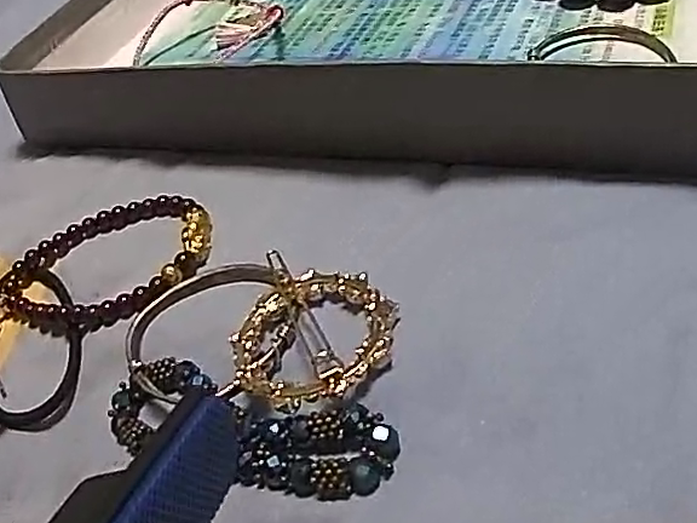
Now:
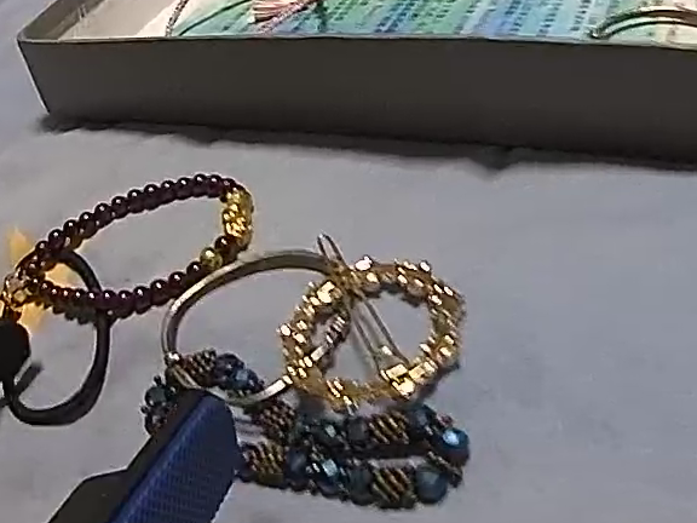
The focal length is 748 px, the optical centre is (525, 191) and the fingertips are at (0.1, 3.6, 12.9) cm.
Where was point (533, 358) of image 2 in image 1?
[460, 361]
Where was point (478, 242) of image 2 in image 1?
[416, 254]
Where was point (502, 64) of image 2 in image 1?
[443, 86]
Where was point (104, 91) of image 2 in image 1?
[75, 118]
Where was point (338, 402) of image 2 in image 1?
[281, 402]
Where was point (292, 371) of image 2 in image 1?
[240, 374]
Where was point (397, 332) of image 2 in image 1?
[336, 337]
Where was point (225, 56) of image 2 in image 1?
[188, 83]
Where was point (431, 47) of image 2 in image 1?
[378, 71]
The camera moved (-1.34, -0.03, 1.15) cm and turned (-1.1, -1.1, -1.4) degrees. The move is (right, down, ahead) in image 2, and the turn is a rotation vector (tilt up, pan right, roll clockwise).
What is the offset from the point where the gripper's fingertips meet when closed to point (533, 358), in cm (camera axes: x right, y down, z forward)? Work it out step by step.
In image 1: (460, 361)
Lens distortion: small
With the camera's turn undone = (460, 361) rotated by (1.1, 1.1, 1.4) degrees = (471, 344)
Parallax in x = 471 - 533 = -62 px
Pixels from centre = 471 - 525 = -54 px
Depth = (focal length × move right - pixels from centre × move ahead) / parallax = (748 × (-1.34) - (-54) × 1.15) / (-62) = (-1002.32 - (-62.1)) / (-62) = -940.22 / (-62) = 15.2 cm
Right of the camera = (x - centre x) × depth / focal length = (533 - 525) × 15.2 / 748 = 0.2 cm
Down from the camera = (y - centre y) × depth / focal length = (358 - 191) × 15.2 / 748 = 3.4 cm
Offset = (right, down, depth) - fingertips = (0.2, 3.4, 15.2) - (0.1, 3.6, 12.9) = (0.1, -0.2, 2.3) cm
Would the fingertips close on that exact spot? no
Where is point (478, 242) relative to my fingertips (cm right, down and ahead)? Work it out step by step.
In image 1: (416, 254)
Lens distortion: small
With the camera's turn undone = (416, 254) rotated by (1.1, 1.1, 1.4) degrees = (429, 237)
Parallax in x = 429 - 478 = -49 px
Pixels from centre = 429 - 525 = -96 px
Depth = (focal length × move right - pixels from centre × move ahead) / parallax = (748 × (-1.34) - (-96) × 1.15) / (-49) = (-1002.32 - (-110.4)) / (-49) = -891.92 / (-49) = 18.2 cm
Right of the camera = (x - centre x) × depth / focal length = (478 - 525) × 18.2 / 748 = -1.1 cm
Down from the camera = (y - centre y) × depth / focal length = (242 - 191) × 18.2 / 748 = 1.2 cm
Offset = (right, down, depth) - fingertips = (-1.1, 1.2, 18.2) - (0.1, 3.6, 12.9) = (-1.2, -2.4, 5.3) cm
Would the fingertips close on that exact spot? no
